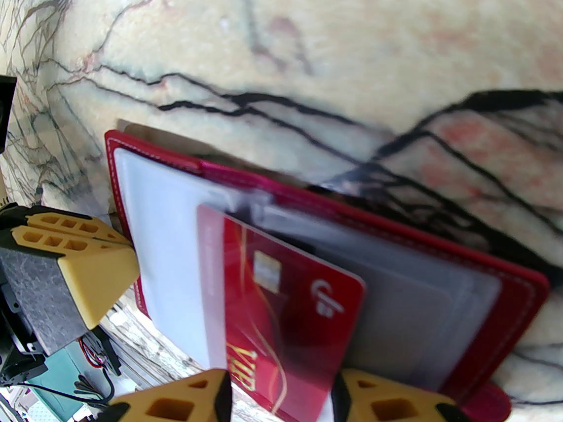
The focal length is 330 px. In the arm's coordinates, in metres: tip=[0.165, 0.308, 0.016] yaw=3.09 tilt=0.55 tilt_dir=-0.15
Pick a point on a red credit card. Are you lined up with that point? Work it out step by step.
Red credit card: at (292, 307)
Going straight down, the gripper lands at: (292, 357)
Error right in the image ≈ -0.001 m
Error up in the image ≈ 0.021 m
Image right, in the arm's axes = (cos(yaw), sin(yaw)) = (cos(3.09), sin(3.09)) = (-0.999, 0.052)
Image up, in the arm's axes = (-sin(yaw), cos(yaw)) = (-0.052, -0.999)
Move = error right × image right + error up × image up = -0.001 × (-0.999, 0.052) + 0.021 × (-0.052, -0.999) = (0.000, -0.021) m
Target = tip + move = (0.165, 0.308) + (0.000, -0.021) = (0.165, 0.287) m
Length of the move = √(0.000² + (-0.021)²) = 0.021 m
Lined up (within 0.02 m)? 0.021 ≥ 0.02, so no
